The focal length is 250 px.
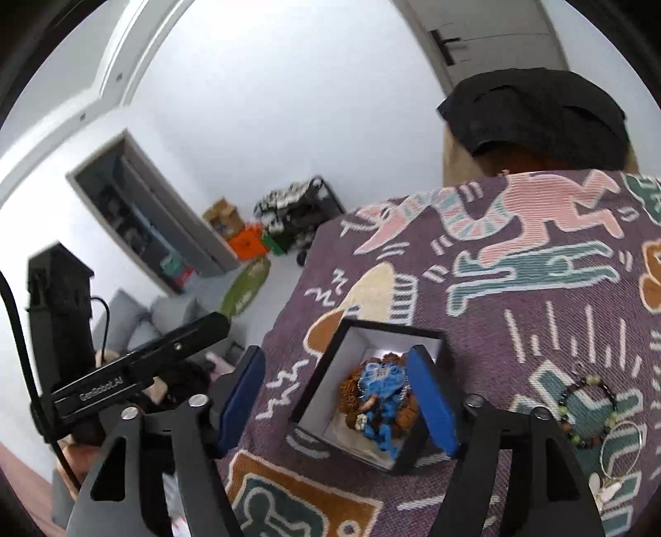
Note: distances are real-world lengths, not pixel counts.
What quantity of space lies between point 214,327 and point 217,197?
2541mm

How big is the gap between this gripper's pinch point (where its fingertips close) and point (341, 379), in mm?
131

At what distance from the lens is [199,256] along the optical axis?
2697mm

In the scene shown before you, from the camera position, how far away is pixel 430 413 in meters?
0.083

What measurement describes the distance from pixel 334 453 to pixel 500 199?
0.389m

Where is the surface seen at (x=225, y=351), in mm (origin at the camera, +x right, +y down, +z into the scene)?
(-720, 444, 1532)

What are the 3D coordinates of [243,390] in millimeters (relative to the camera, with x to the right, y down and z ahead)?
(-36, 41, 89)

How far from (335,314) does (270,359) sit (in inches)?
4.32

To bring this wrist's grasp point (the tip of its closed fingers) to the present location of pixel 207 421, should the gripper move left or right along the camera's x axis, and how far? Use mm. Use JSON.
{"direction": "left", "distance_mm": 45}

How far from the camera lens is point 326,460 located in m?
0.211

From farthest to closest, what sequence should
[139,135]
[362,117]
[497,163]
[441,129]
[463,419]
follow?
[139,135] > [362,117] > [441,129] > [497,163] > [463,419]

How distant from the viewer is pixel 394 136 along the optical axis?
4.559ft

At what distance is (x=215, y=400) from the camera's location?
7.8 cm

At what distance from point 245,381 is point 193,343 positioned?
0.067 meters

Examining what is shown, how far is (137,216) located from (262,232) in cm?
213.1

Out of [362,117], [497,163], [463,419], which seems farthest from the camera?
[362,117]

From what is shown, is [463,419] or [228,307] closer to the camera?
[463,419]

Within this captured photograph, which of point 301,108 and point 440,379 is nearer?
point 440,379

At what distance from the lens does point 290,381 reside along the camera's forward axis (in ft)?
0.997

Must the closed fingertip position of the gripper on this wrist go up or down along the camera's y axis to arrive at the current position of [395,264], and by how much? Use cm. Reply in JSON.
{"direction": "up", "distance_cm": 6.5}

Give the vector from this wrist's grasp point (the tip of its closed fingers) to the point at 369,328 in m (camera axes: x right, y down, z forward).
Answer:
(0.032, 0.005, 0.111)

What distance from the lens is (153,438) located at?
5.9 cm

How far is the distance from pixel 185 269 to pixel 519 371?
3822 millimetres

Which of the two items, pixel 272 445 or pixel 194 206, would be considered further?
pixel 194 206

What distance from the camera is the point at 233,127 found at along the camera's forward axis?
63.14 inches

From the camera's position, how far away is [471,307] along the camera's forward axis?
0.245 metres

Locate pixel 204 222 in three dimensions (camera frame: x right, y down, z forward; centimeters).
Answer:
(-136.2, -64.6, 237.4)
